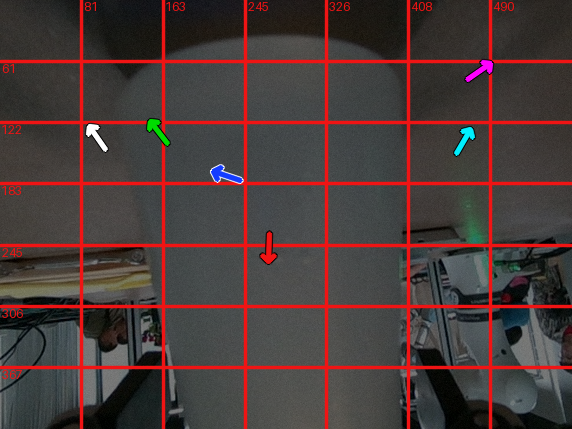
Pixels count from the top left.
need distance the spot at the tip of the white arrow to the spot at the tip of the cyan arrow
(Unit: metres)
0.145

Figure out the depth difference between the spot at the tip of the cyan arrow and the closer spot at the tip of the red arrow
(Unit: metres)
0.079

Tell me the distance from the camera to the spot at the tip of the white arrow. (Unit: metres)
0.145

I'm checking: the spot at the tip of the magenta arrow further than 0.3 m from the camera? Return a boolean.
false

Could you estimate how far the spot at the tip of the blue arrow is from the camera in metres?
0.104

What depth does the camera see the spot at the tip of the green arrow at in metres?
0.107

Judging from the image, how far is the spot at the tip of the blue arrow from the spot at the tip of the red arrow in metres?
0.024

